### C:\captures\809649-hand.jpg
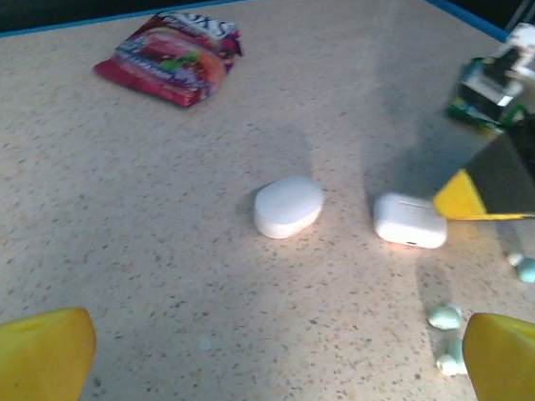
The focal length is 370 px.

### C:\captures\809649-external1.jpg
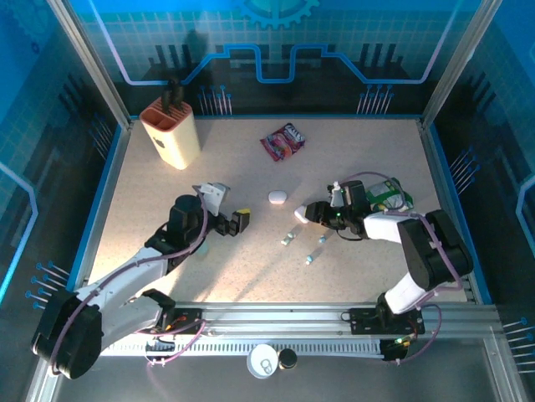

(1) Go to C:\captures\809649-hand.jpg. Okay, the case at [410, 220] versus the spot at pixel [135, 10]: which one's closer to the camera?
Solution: The case at [410, 220].
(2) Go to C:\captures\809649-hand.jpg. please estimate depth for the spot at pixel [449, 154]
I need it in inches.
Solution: 15.4 inches.
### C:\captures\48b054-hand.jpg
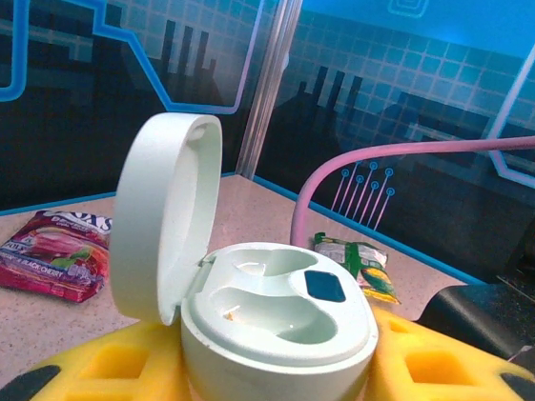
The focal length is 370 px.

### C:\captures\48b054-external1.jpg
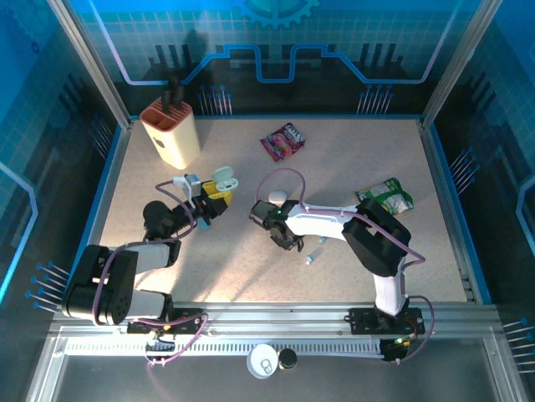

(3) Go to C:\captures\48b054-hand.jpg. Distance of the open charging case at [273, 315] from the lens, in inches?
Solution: 2.8 inches.
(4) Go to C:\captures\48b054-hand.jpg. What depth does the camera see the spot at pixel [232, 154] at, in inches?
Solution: 37.0 inches.
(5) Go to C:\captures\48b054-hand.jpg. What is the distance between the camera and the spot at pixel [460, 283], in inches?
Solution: 26.6 inches.
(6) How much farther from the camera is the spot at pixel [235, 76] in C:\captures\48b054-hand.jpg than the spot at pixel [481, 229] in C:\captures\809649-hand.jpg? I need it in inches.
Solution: 19.4 inches.
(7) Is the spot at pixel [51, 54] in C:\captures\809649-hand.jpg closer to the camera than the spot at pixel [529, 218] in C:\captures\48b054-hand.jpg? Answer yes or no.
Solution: Yes.
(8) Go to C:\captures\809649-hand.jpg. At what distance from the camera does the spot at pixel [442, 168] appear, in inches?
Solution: 14.7 inches.
